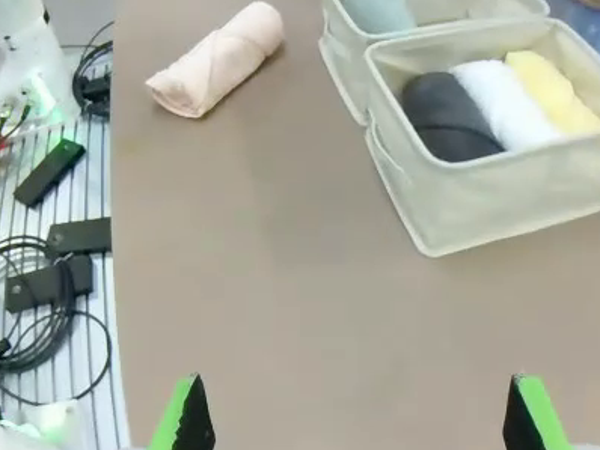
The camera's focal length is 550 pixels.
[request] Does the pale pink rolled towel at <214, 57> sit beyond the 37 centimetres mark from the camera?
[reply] yes
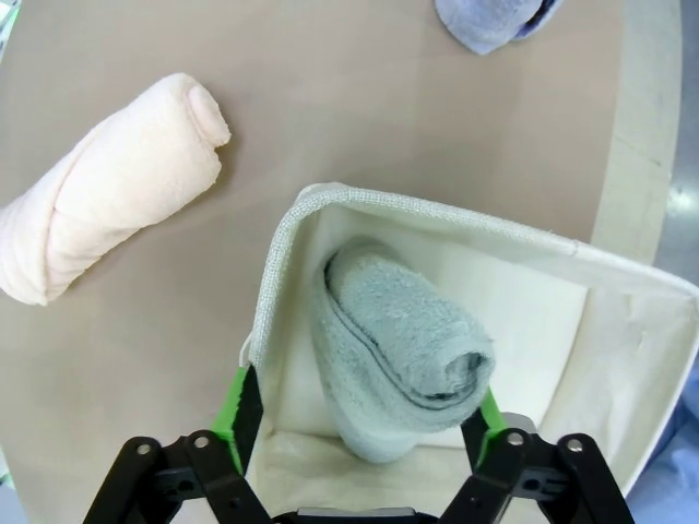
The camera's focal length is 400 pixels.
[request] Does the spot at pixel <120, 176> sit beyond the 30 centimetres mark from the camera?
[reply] no
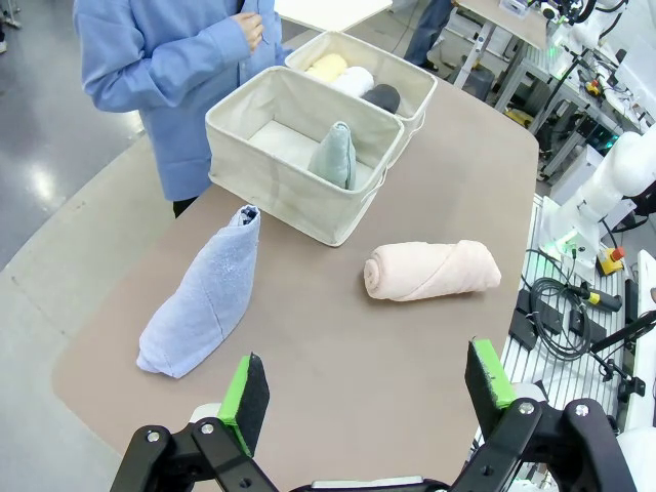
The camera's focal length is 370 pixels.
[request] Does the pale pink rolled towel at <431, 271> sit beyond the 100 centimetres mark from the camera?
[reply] no
